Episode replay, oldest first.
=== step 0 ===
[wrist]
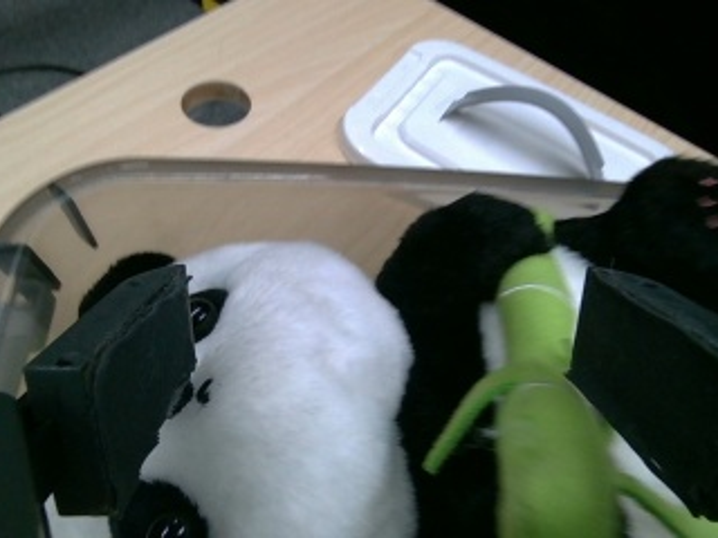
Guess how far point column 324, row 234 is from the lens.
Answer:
0.180 meters
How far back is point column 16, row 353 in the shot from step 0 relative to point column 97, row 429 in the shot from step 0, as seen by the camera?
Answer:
0.067 meters
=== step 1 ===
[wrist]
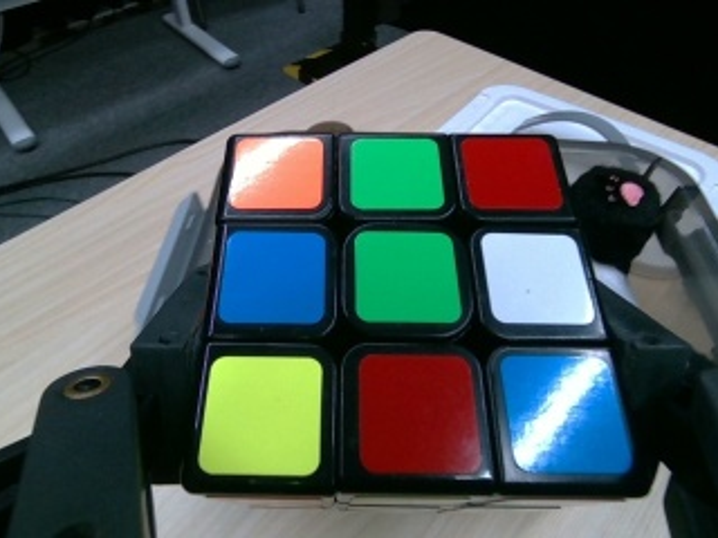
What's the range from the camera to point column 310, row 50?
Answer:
1.865 meters
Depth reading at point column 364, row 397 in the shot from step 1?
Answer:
0.070 meters
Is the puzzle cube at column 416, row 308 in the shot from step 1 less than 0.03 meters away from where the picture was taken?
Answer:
no
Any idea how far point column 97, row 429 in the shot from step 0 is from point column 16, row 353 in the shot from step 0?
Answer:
0.089 meters
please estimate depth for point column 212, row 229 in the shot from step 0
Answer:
0.170 meters
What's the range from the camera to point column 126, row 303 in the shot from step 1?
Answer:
0.348 meters
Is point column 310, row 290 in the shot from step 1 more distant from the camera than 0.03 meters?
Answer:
yes
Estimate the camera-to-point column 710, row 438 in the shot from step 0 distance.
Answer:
0.066 meters
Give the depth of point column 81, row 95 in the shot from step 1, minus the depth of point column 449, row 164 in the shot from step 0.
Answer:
1.301 meters
